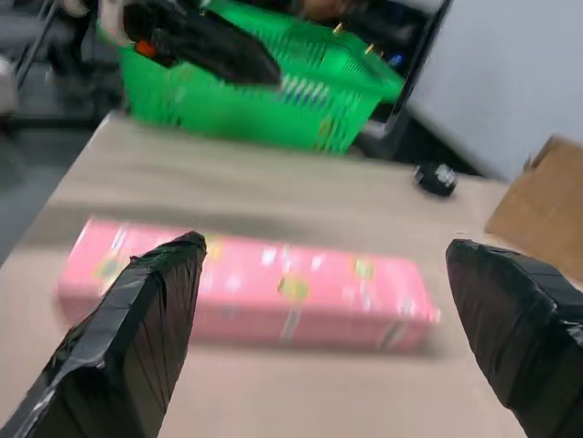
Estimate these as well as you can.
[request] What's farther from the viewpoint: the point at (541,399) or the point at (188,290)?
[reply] The point at (188,290).
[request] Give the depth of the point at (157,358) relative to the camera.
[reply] 0.07 metres.
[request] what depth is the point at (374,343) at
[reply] 0.29 metres.
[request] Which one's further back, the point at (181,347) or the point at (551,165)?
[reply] The point at (551,165).
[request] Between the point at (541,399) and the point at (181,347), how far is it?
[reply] 0.07 metres.
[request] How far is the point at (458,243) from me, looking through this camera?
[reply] 0.10 metres.
